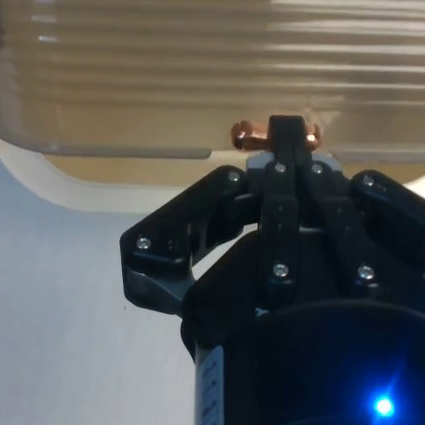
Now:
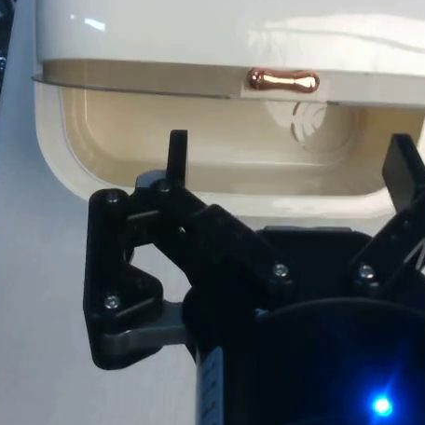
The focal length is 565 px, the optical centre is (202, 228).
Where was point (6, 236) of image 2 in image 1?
out of view
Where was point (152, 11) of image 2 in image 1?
out of view
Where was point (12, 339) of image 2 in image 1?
out of view
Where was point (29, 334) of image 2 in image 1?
[0, 365]
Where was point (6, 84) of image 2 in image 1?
out of view
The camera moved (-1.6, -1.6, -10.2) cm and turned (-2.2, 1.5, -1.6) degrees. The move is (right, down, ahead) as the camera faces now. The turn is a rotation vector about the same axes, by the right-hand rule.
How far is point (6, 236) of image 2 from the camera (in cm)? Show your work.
Match in image 1: out of view, so can't triangulate
Depth ≈ 63.8 cm
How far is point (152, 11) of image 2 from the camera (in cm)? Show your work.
Match in image 1: out of view, so can't triangulate
Depth ≈ 33.3 cm
